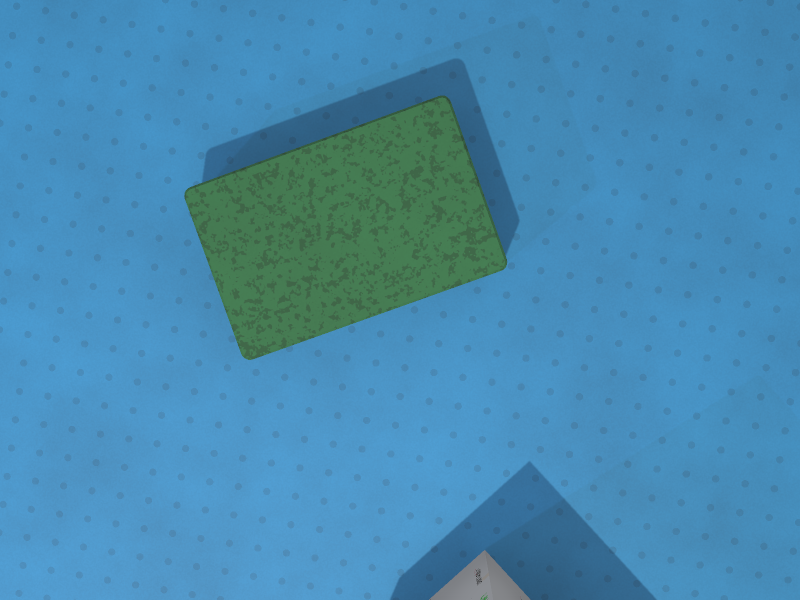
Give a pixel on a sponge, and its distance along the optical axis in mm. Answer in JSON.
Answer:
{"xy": [346, 228], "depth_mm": 406}

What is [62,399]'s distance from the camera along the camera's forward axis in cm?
44.1

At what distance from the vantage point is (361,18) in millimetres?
430

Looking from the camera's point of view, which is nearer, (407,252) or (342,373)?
(407,252)

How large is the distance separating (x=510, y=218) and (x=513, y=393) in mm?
73

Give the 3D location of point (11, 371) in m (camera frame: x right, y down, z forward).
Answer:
(-0.165, 0.030, 0.441)

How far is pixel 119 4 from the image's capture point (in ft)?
1.42

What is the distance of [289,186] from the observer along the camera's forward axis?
0.41 m

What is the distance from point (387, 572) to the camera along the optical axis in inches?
17.32

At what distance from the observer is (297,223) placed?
1.335 ft

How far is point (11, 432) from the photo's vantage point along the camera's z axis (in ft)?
1.45

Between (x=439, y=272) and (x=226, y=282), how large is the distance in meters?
0.08

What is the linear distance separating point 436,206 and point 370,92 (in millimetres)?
62

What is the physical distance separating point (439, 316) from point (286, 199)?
8.1 cm

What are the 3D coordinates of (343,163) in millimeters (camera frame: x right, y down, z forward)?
(-22, -53, 405)

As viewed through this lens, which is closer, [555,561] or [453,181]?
[453,181]

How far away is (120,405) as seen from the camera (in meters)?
0.44
